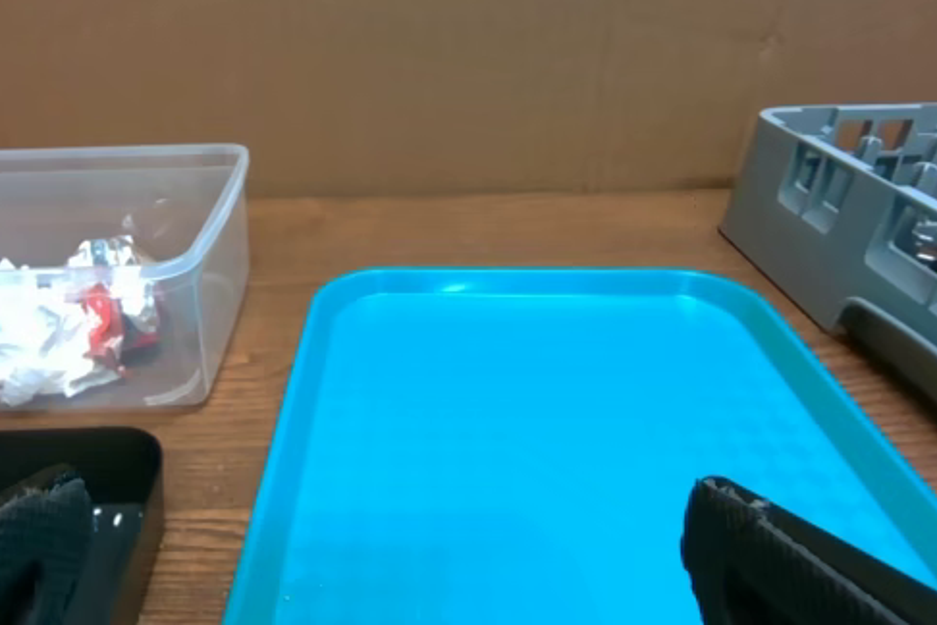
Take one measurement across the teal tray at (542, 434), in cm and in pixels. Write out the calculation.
Actual size ~ 30.5 cm
Opposite edges: (270, 446), (893, 446)
Size in pixels = 893 - 270 = 623 px
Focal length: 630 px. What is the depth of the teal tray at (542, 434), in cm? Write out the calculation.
Depth = focal length * actual size / size in pixels = 630 * 30.5 / 623 = 30.8 cm
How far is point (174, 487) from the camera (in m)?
0.311
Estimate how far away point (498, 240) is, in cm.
53.6
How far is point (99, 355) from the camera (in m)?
0.330
